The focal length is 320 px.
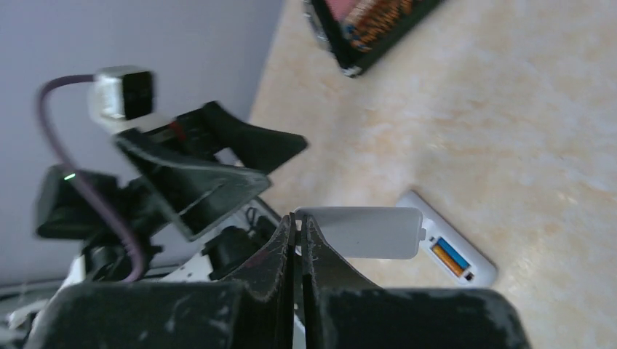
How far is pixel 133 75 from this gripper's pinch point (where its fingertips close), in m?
0.223

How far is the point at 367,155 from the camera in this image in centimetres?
48.2

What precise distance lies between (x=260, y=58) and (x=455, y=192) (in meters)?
0.542

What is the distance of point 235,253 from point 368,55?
1.180 ft

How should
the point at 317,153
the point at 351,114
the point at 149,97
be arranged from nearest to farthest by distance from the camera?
1. the point at 149,97
2. the point at 351,114
3. the point at 317,153

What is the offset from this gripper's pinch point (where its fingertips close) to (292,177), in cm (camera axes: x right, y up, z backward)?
(-2.6, 1.8, -45.5)

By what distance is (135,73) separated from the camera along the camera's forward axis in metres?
0.275

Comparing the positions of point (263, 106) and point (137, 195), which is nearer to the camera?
point (137, 195)

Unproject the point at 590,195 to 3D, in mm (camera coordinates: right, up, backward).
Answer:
(266, -18, -294)

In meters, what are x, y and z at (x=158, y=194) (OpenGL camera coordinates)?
(-0.116, -0.014, -0.243)

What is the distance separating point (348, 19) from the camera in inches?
18.84

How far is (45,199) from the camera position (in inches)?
10.67

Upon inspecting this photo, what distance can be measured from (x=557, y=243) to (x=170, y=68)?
67.5 centimetres

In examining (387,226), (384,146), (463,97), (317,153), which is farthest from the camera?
(317,153)

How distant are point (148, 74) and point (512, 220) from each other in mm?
398

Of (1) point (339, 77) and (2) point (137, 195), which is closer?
(2) point (137, 195)

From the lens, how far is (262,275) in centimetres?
7.8

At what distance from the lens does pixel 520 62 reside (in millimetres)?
341

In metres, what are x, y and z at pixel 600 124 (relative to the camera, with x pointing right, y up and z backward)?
(0.274, 0.049, -0.291)

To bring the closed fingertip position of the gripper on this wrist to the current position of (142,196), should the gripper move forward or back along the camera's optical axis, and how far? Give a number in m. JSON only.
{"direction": "forward", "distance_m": 0.161}

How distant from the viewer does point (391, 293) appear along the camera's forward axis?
3.4cm

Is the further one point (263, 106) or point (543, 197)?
point (263, 106)

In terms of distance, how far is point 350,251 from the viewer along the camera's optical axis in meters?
0.155

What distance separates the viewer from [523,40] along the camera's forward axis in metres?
0.340

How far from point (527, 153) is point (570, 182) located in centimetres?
4.7

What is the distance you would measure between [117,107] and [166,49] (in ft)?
1.311

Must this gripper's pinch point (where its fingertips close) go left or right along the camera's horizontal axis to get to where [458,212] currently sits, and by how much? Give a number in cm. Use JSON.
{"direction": "right", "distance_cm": 18.5}
